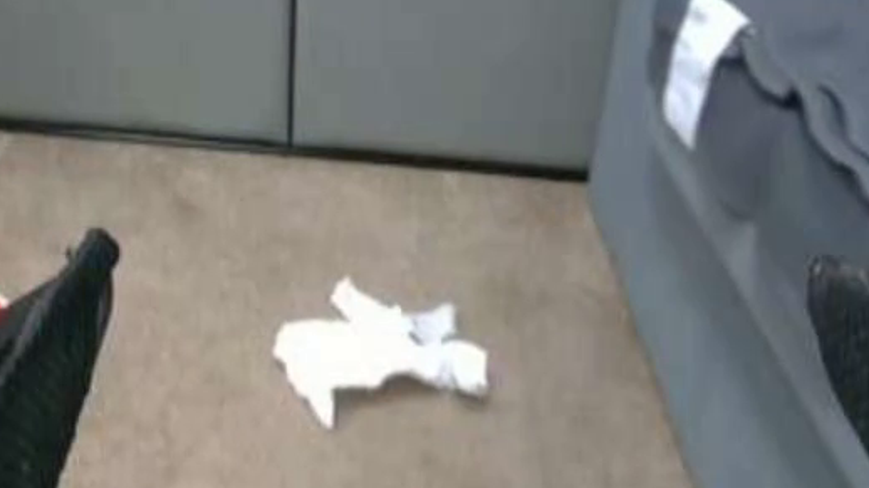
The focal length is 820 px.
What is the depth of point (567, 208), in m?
1.07
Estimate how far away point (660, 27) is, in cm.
74.1
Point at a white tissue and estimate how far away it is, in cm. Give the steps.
Location: (381, 342)
Edge pixels: (283, 365), (453, 329)
Apparent size = √((453 − 283)² + (365 − 329)²) = 174 px
Real size ≈ 18.1 cm
Depth = focal length × real size / apparent size = 820 × 18.1 / 174 = 85.3 cm
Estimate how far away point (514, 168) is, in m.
1.13
